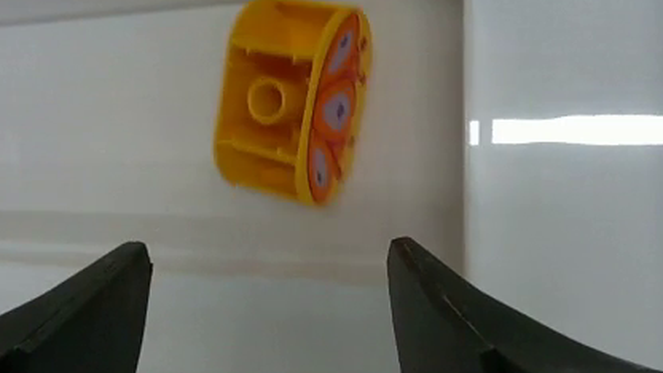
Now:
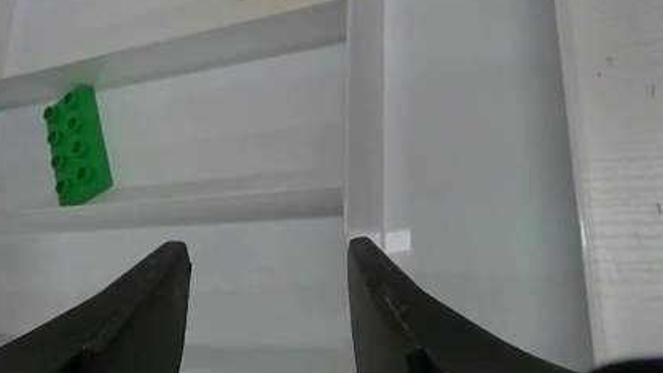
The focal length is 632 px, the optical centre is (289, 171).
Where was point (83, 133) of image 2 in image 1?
hidden
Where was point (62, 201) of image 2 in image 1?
out of view
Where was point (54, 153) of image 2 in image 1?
out of view
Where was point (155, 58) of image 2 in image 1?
hidden
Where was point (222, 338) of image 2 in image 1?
out of view
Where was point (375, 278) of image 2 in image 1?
on the gripper
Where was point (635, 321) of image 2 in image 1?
out of view
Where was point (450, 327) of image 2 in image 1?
on the gripper
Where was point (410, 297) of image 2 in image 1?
on the gripper
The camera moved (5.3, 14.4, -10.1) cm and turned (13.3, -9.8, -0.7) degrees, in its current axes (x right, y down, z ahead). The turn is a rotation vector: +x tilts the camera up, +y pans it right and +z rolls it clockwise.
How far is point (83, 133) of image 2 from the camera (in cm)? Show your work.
In image 1: hidden, so can't triangulate
Estimated depth ≈ 34.2 cm
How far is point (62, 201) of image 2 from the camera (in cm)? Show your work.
In image 1: out of view, so can't triangulate
Estimated depth ≈ 33.9 cm
